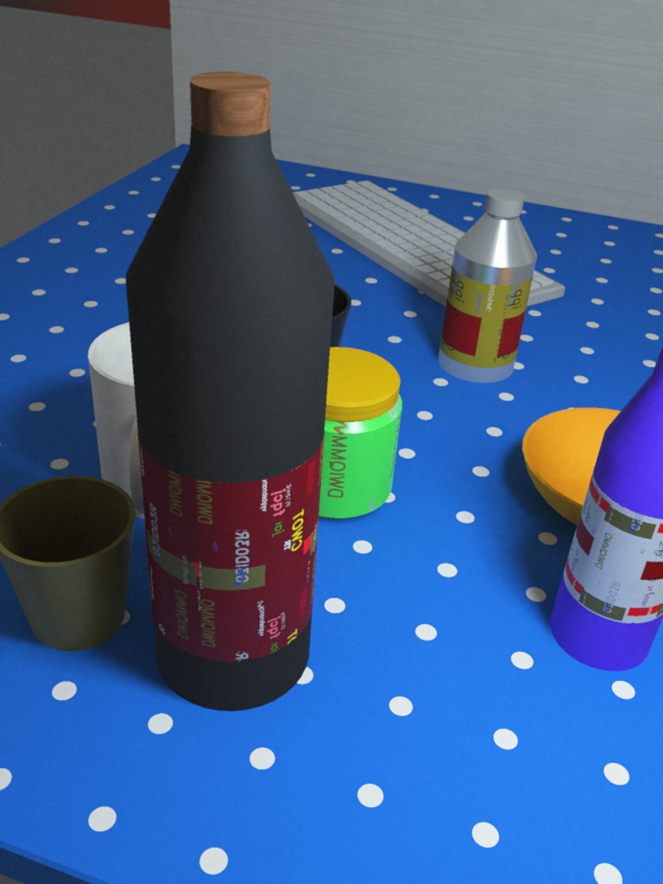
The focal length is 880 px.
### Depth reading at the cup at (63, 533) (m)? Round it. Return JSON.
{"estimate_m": 0.52}

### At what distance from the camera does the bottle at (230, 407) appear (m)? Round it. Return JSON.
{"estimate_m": 0.36}

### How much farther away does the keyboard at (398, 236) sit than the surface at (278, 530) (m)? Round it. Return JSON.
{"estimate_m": 0.58}

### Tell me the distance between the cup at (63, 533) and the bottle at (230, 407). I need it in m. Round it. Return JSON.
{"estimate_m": 0.21}

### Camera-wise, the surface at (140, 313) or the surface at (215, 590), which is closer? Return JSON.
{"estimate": "surface at (140, 313)"}

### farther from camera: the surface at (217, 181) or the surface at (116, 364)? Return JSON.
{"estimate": "surface at (116, 364)"}

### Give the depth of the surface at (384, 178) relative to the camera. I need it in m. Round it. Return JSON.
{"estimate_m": 1.20}

